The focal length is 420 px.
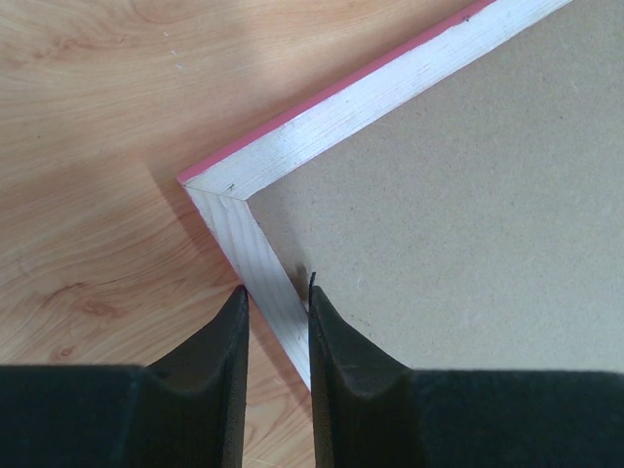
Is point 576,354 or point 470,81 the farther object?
point 576,354

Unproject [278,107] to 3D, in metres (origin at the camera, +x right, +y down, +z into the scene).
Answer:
(-0.012, -0.043, 0.144)

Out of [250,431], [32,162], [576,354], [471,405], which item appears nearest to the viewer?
[471,405]

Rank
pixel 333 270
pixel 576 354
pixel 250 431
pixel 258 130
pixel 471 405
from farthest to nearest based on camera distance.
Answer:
1. pixel 576 354
2. pixel 333 270
3. pixel 258 130
4. pixel 250 431
5. pixel 471 405

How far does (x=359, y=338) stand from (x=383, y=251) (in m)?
0.078

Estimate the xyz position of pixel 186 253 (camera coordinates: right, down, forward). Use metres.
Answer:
(-0.044, 0.007, 0.143)

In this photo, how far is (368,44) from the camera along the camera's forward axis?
0.151 m

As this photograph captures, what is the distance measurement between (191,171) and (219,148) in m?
0.012

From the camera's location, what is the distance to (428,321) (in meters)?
0.186

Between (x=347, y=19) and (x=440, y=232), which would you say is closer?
(x=347, y=19)

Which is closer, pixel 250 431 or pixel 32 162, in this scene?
pixel 250 431

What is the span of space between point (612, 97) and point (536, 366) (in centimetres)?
13.1

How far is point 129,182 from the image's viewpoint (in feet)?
0.427

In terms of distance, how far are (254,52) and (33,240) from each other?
0.300ft

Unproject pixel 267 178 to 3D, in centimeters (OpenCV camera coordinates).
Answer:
(-1.5, -1.9, 14.3)

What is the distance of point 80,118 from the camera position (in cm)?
12.0

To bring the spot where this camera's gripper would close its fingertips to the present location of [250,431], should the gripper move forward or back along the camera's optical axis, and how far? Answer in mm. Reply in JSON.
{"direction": "back", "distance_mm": 62}

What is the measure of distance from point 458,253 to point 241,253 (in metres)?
0.094

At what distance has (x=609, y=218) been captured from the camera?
0.213m

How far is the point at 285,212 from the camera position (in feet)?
0.492

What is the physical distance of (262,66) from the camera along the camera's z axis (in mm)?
138

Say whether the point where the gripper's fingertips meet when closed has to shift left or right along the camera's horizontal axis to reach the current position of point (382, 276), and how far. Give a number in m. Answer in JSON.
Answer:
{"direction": "right", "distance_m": 0.039}

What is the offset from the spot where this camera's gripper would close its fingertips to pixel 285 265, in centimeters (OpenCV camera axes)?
(0.1, -0.8, 0.7)

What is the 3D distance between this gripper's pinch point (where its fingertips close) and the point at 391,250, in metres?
0.049

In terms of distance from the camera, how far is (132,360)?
14.5 cm

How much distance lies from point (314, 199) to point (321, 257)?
2.3cm

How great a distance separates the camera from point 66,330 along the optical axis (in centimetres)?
13.3
